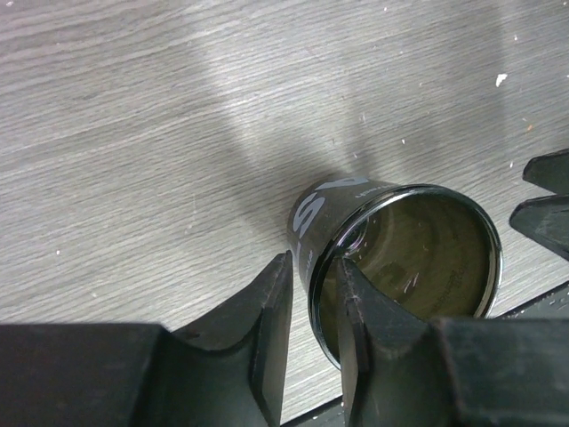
Is the black cup at (400,259) less than 28 cm from the camera?
Options: Yes | No
Yes
how far the spot at (154,113) from the black cup at (400,259)
Options: 50.8 cm | 8.3 cm | 15.1 cm | 27.7 cm
15.1 cm
What's the length of the vector from the spot at (189,28) to the spot at (261,365)?
Options: 9.0 cm | 18.0 cm
18.0 cm
Depth reading at the spot at (532,202)?
Options: 16.3 cm | 32.8 cm
16.3 cm
Any idea how far the spot at (460,227) is from the spot at (511,180)?
Options: 14.2 cm | 7.4 cm
14.2 cm
